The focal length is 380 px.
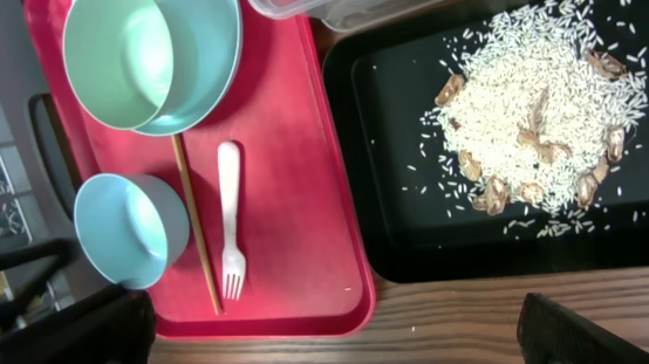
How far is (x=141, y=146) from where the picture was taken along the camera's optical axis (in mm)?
396

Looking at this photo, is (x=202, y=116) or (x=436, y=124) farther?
(x=202, y=116)

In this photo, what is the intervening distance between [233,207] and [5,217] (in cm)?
22.6

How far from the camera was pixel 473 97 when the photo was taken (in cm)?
26.9

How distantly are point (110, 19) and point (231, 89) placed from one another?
0.409 feet

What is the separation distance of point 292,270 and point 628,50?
312 mm

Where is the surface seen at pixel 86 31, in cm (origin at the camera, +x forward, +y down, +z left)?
(33.2, -13.2, 20.8)

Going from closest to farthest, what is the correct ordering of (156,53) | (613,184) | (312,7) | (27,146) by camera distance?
(312,7) → (613,184) → (156,53) → (27,146)

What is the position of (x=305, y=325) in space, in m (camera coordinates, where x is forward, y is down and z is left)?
(0.374, 0.140, 0.018)

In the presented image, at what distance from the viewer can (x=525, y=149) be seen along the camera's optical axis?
0.871ft

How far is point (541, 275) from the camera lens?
271 mm

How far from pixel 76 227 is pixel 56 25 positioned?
8.32 inches

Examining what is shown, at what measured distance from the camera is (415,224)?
312 mm

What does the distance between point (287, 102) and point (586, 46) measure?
0.22 m

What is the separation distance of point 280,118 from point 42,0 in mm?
289

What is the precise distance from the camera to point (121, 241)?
0.42 m

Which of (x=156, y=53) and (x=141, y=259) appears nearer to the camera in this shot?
(x=156, y=53)

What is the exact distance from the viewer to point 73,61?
0.33 meters

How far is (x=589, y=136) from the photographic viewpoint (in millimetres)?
250

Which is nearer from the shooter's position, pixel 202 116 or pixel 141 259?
pixel 202 116

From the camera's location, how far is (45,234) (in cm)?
40.5

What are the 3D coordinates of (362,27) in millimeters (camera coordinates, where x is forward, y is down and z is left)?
(282, -117, -29)

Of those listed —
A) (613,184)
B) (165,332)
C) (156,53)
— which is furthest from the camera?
(165,332)
